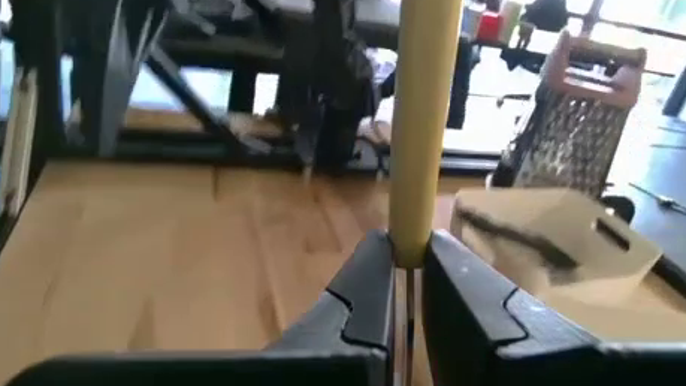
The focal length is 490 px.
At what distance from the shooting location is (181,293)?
0.43 metres

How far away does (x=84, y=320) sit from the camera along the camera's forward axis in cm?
39.0

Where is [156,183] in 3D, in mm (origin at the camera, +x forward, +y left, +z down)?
(581, 220, -12)

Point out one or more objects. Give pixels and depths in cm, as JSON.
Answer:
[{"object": "tan handle", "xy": [422, 44], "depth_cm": 7.9}]

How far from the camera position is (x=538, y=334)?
0.06 metres

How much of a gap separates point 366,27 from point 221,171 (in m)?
0.56

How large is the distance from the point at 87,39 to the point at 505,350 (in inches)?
7.33

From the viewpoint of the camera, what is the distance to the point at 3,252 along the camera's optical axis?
437mm

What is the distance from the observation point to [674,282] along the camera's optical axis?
594 millimetres

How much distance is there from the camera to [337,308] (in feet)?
0.23

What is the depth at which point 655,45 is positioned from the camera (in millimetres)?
4437

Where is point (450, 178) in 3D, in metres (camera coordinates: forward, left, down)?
(0.741, -0.166, -0.023)

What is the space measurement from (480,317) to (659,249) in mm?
534

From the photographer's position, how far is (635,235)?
529mm

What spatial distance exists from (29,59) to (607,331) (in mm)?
616

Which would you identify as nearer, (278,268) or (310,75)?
(278,268)

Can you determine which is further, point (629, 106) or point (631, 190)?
point (631, 190)

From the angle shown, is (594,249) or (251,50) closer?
(594,249)
